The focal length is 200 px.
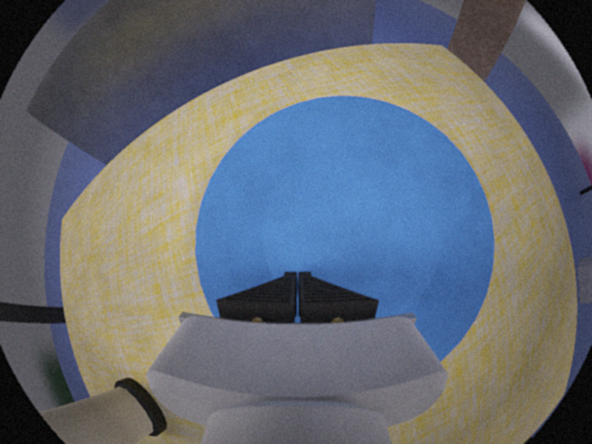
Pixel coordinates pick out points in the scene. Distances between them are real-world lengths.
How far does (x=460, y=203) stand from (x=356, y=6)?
57.0cm

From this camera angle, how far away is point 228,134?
19.3cm

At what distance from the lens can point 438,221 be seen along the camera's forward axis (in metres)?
0.136

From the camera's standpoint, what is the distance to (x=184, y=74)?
0.351 metres

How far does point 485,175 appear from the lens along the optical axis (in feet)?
0.463

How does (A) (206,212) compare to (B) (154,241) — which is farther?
(B) (154,241)

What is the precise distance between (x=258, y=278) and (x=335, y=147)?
127mm

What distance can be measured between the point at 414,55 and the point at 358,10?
1.030 ft

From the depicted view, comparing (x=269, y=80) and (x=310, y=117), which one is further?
(x=269, y=80)

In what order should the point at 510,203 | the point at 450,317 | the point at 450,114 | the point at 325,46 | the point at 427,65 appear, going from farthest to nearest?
the point at 325,46, the point at 427,65, the point at 450,114, the point at 510,203, the point at 450,317

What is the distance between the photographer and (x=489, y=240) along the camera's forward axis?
11.2cm

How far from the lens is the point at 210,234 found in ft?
0.490

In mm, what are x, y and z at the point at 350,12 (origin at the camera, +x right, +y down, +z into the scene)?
(143, -553, 301)

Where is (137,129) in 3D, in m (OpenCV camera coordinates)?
(-0.476, -0.279, 0.417)

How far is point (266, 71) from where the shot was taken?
8.53 inches

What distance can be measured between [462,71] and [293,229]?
38.9 cm

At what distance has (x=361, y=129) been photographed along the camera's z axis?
0.161 metres

